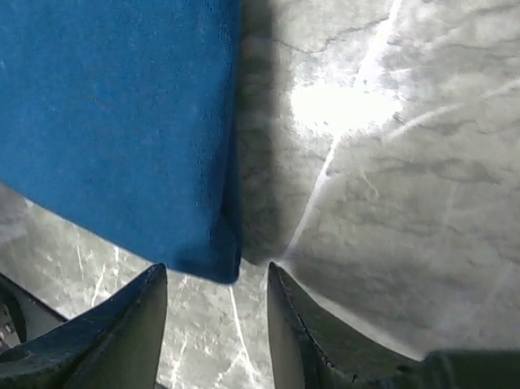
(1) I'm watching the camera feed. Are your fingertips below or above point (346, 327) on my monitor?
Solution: above
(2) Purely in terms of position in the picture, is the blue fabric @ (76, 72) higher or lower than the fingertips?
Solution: higher
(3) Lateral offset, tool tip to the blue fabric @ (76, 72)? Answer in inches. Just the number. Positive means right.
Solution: -2.1
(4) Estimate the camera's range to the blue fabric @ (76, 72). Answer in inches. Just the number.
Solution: 6.4
